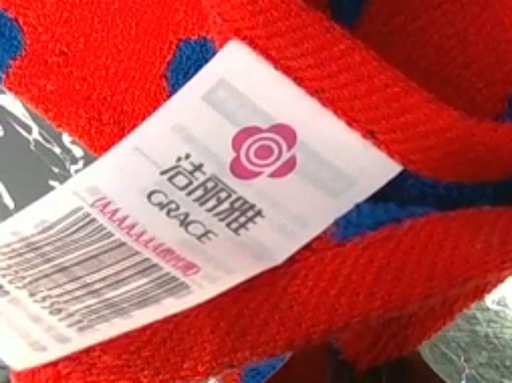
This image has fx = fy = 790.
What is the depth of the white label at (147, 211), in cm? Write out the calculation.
Physical span ≈ 2.5 cm
Opposite edges: (109, 152), (204, 299)
Span in pixels = √((204 - 109)² + (299 - 152)²) = 175 px
Distance = focal length × physical span / span in pixels = 790 × 2.5 / 175 = 11.3 cm
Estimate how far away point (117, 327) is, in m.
0.115
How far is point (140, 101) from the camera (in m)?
0.169
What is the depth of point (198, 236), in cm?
11.1
